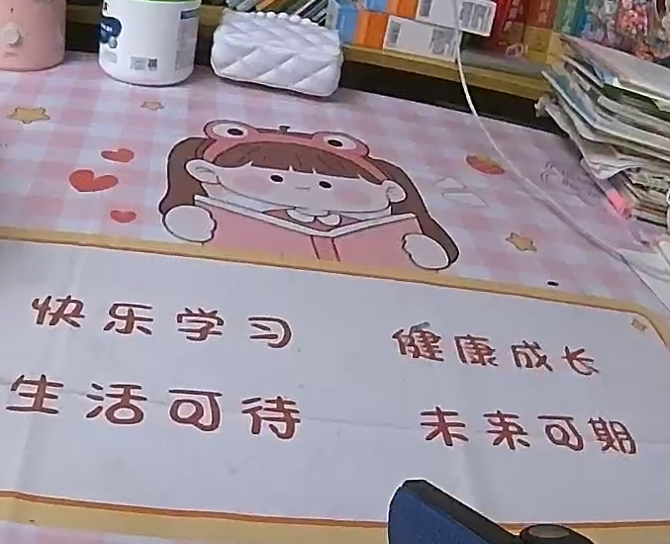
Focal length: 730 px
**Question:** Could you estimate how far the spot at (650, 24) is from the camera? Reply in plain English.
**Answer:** The distance from the camera to the spot at (650, 24) is 32.4 inches.

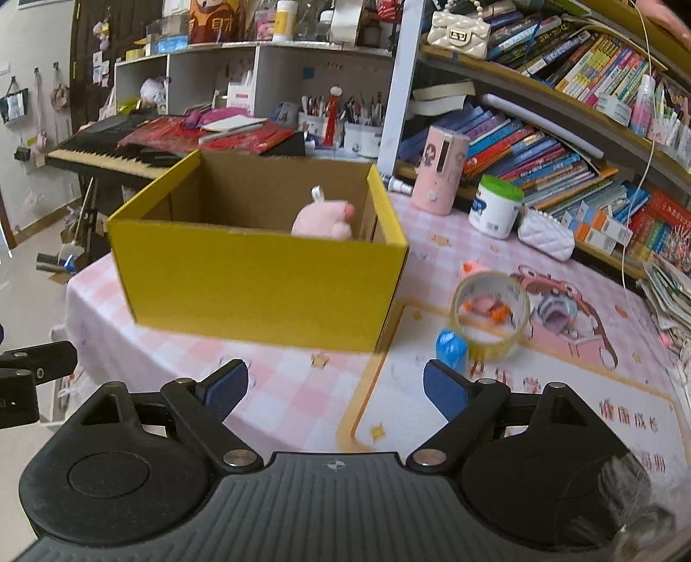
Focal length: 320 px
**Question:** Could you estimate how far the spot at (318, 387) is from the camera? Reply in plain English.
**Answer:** The distance from the camera to the spot at (318, 387) is 10.5 inches.

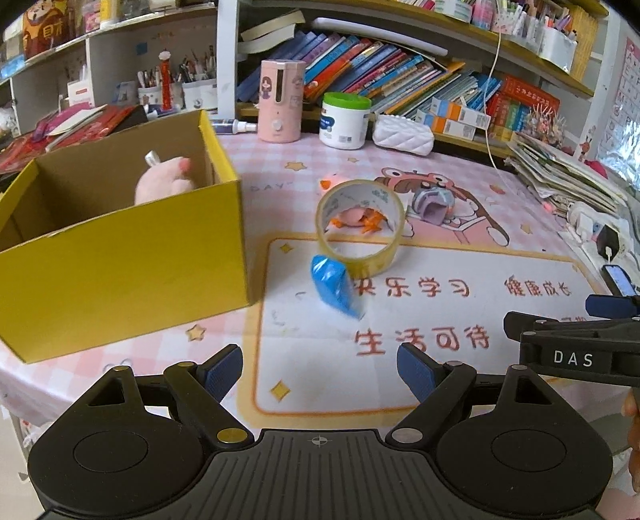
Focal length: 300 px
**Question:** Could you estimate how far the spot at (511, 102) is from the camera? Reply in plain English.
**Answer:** The distance from the camera to the spot at (511, 102) is 24.6 inches.

